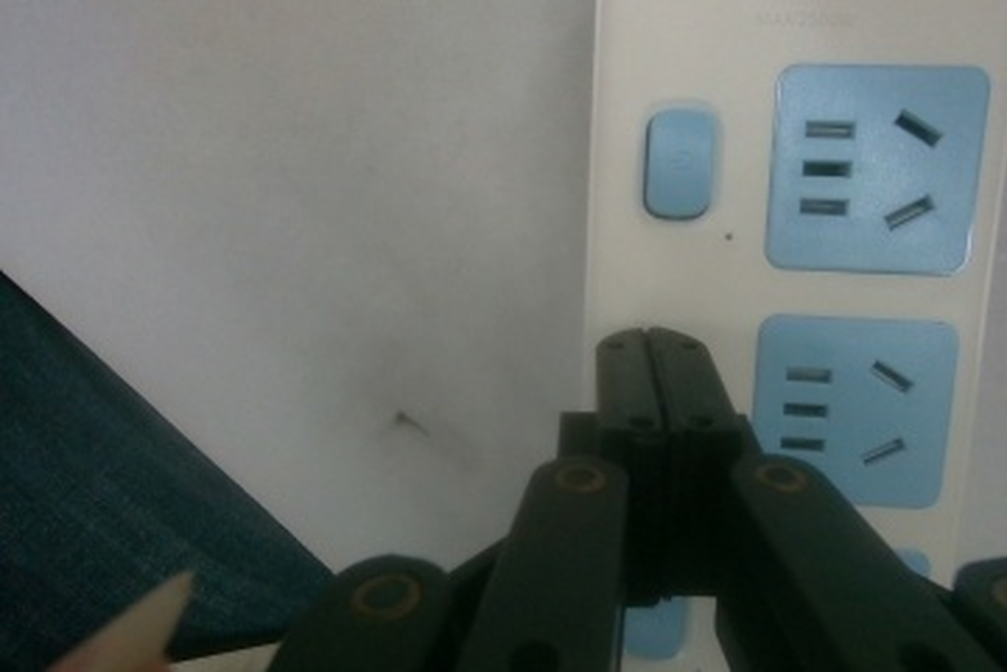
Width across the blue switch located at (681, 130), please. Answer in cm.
1.1 cm.
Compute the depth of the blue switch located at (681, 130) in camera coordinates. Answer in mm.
104 mm.
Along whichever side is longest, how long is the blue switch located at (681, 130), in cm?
1.8 cm.
